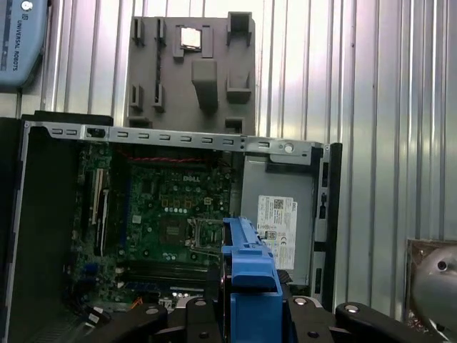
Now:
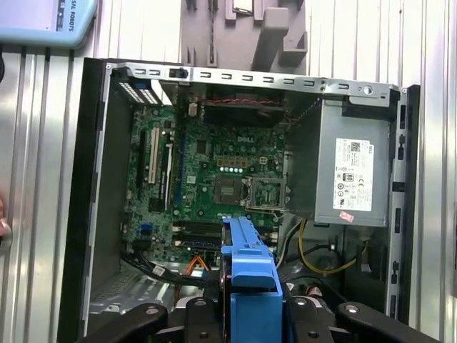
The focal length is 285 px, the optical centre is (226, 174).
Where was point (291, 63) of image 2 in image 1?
[240, 101]
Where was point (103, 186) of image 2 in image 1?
[30, 239]
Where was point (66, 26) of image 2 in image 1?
[10, 65]
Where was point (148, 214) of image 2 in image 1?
[93, 253]
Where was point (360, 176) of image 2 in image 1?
[282, 234]
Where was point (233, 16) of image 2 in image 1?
[180, 53]
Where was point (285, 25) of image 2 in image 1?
[213, 77]
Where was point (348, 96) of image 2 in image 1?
[269, 154]
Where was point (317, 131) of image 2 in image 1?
[241, 187]
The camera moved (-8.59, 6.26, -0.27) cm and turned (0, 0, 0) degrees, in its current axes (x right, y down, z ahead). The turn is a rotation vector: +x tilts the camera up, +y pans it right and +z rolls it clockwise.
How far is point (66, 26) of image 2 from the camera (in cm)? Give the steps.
In image 1: (10, 65)
Lens distortion: small
Corrected for the turn = (10, 65) rotated by (0, 0, 0) degrees = (10, 65)
Disparity in x = 10 - 66 = -56 px
Pixels from centre = 10 - 226 = -216 px
Depth = (focal length * move right - pixels from centre * move ahead) / disparity = (285 * (-8.59) - (-216) * (-0.27)) / (-56) = (-2448.15 - 58.32) / (-56) = -2506.47 / (-56) = 44.8 cm
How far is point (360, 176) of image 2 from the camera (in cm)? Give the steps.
In image 1: (282, 234)
Lens distortion: small
Corrected for the turn = (282, 234) rotated by (0, 0, 0) degrees = (282, 234)
Disparity in x = 282 - 360 = -78 px
Pixels from centre = 282 - 226 = 56 px
Depth = (focal length * move right - pixels from centre * move ahead) / disparity = (285 * (-8.59) - 56 * (-0.27)) / (-78) = (-2448.15 - (-15.12)) / (-78) = -2433.03 / (-78) = 31.2 cm
